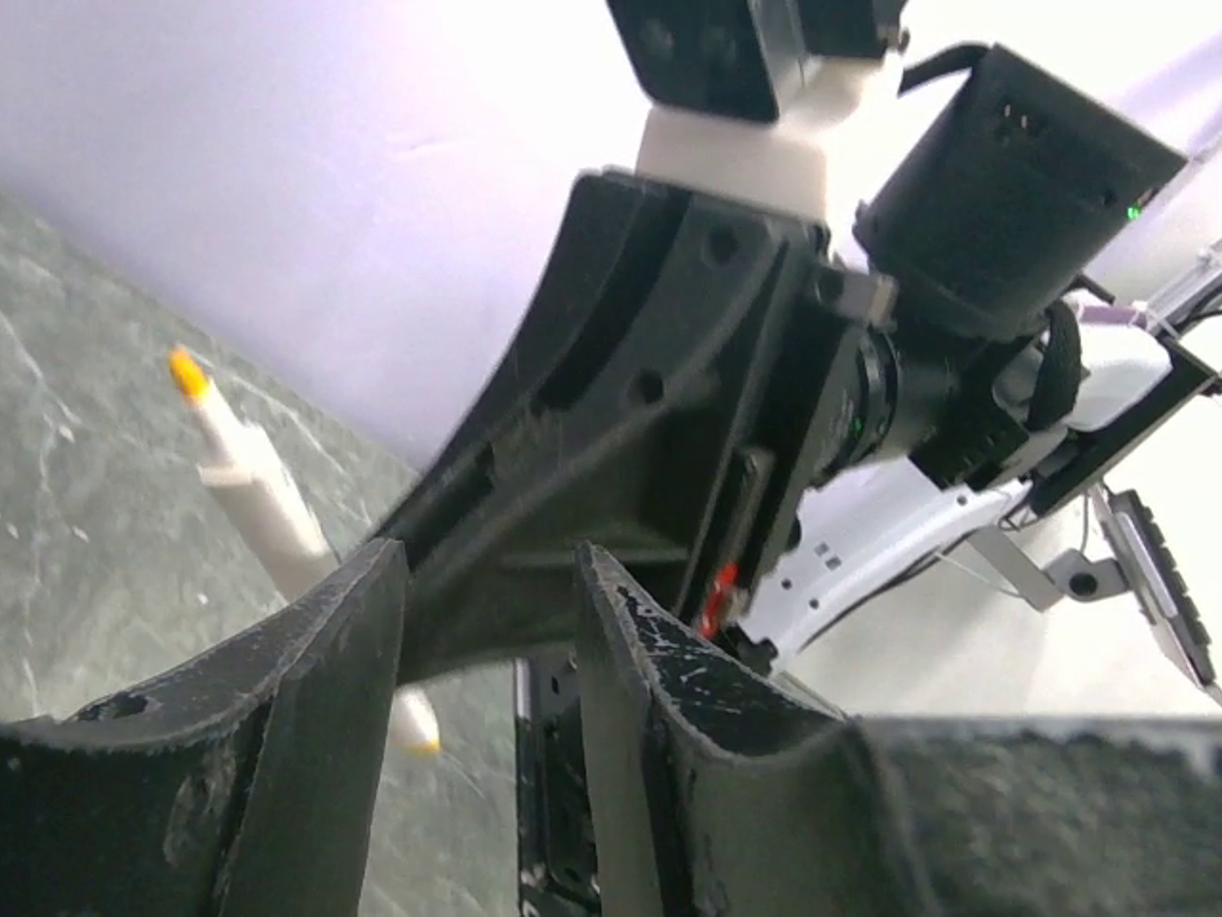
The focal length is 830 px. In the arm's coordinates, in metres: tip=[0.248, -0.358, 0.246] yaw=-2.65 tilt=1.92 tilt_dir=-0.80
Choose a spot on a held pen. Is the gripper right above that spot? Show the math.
Held pen: pixel (258, 497)
Where the gripper would land: below the picture
Error right in the picture ≈ -0.040 m
Error up in the picture ≈ -0.011 m, ignoring height (the point only appears above the landing spot because of the viewpoint)
Picture right, in the arm's axes = (cos(yaw), sin(yaw)) = (cos(-2.65), sin(-2.65)) = (-0.882, -0.472)
Picture up, in the arm's axes = (-sin(yaw), cos(yaw)) = (0.472, -0.882)
Move = error right * picture right + error up * picture up = -0.040 * (-0.882, -0.472) + (-0.011) * (0.472, -0.882) = (0.030, 0.029) m
Goal = tip + move = (0.248, -0.358) + (0.030, 0.029) = (0.278, -0.329) m
Length of the move = sqrt(0.030^2 + 0.029^2) = 0.042 m
Lined up (within 0.02 m)? 0.042 >= 0.02, so no
